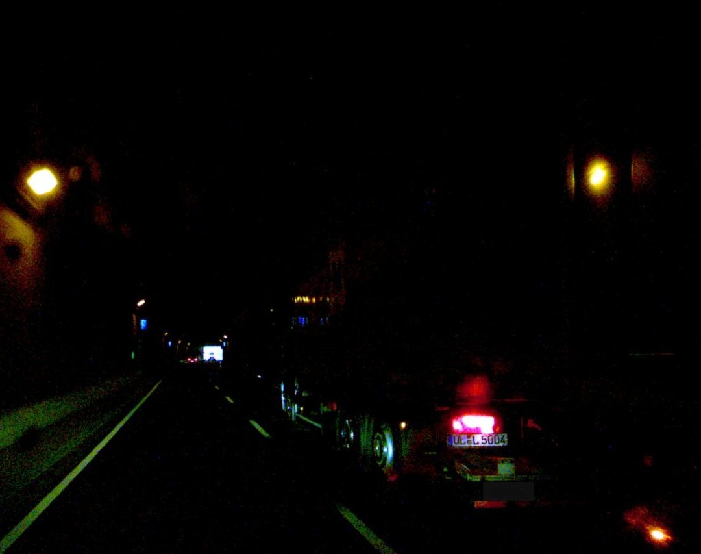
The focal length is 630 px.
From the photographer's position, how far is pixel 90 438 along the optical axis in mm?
10895

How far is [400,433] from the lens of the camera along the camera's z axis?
6876 millimetres

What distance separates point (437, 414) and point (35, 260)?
7720mm

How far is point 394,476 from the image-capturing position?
7.08 metres

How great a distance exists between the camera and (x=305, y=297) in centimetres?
1127

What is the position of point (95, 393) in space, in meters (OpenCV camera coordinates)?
(-7.27, 3.29, 17.12)

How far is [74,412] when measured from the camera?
13.6 meters

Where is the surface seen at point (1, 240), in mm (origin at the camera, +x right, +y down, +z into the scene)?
(-4911, -593, 8285)

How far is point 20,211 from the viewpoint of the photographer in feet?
30.9

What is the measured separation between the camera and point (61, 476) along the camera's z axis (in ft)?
24.2

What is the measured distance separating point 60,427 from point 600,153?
1046 cm

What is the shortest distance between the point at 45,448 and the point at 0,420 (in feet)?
2.96

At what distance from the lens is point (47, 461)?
7.79m

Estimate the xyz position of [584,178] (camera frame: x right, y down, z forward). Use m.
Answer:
(1.19, -0.50, 3.88)

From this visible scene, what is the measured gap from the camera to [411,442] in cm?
675
